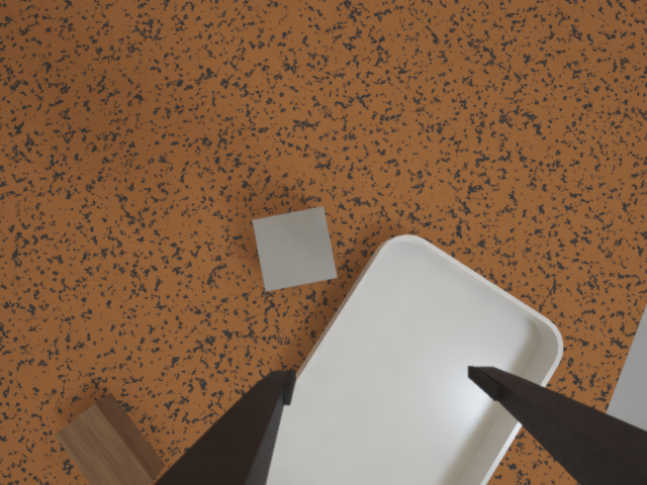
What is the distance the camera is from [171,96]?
0.27 m

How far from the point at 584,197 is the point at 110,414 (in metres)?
0.40

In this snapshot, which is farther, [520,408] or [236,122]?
[236,122]

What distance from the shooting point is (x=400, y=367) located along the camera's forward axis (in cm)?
26.2

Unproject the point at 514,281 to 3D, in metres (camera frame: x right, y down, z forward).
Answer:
(0.150, 0.031, 0.269)

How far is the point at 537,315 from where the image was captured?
24.5 cm

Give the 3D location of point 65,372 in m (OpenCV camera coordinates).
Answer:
(-0.198, 0.100, 0.262)

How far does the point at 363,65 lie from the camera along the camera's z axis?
0.904ft

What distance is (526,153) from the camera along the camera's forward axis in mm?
273

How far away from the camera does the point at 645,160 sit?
10.79 inches

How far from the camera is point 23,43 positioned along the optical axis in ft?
0.90

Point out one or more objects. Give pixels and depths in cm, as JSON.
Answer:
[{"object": "tray", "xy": [410, 377], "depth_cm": 26.1}, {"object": "block", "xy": [294, 249], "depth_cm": 22.1}]

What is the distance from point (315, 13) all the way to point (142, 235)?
0.743 ft

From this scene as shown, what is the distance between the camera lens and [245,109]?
27.3 centimetres

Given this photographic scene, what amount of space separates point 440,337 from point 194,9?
32.7cm

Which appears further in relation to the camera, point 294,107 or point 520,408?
point 294,107

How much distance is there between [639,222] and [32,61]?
0.50 m
